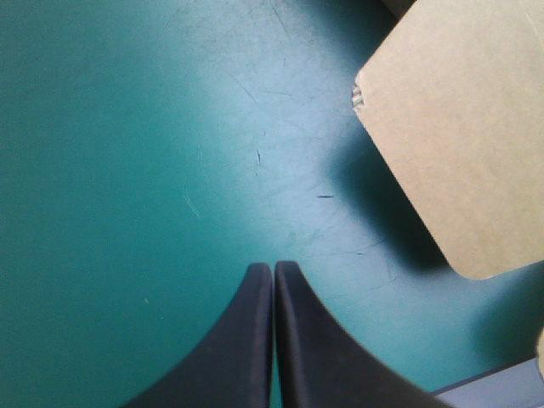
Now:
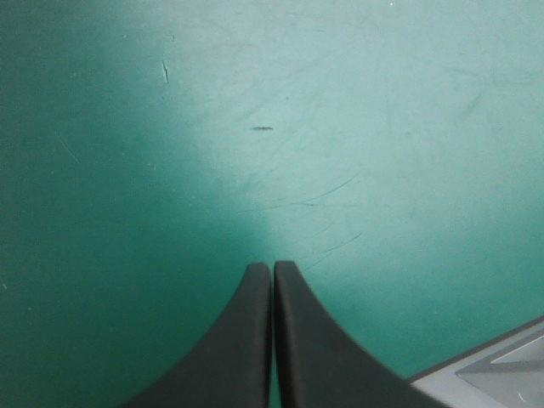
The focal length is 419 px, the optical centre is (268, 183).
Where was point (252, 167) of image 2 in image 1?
[317, 224]
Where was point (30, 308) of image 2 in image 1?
[161, 317]
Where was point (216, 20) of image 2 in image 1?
[294, 122]
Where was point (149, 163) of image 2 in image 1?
[245, 219]
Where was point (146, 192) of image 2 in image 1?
[242, 239]
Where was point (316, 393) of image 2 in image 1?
on the gripper
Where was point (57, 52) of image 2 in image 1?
[188, 143]
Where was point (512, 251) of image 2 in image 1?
[519, 297]
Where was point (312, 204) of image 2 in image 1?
[360, 253]
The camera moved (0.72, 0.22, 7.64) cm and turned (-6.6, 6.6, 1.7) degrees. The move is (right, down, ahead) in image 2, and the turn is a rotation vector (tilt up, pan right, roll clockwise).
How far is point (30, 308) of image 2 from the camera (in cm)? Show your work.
Same point in image 1: (161, 317)
Lens distortion: small
Corrected for the turn = (161, 317) rotated by (6.6, -6.6, -1.7) degrees = (115, 273)
Disparity in x = 115 - 30 = 85 px
Pixels from centre = 115 - 268 = -153 px
Depth = (focal length * move right - pixels from centre * move ahead) / disparity = (419 * 0.72 - (-153) * 7.64) / 85 = (301.68 - (-1168.92)) / 85 = 1470.6 / 85 = 17.3 cm
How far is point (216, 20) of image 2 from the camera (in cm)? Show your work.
Same point in image 1: (294, 122)
Lens distortion: small
Corrected for the turn = (294, 122) rotated by (6.6, -6.6, -1.7) degrees = (243, 72)
Disparity in y = 72 - 20 = 52 px
Pixels from centre = 72 - 183 = -111 px
Depth = (focal length * move down - pixels from centre * move ahead) / disparity = (419 * 0.22 - (-111) * 7.64) / 52 = (92.18 - (-848.04)) / 52 = 940.22 / 52 = 18.1 cm
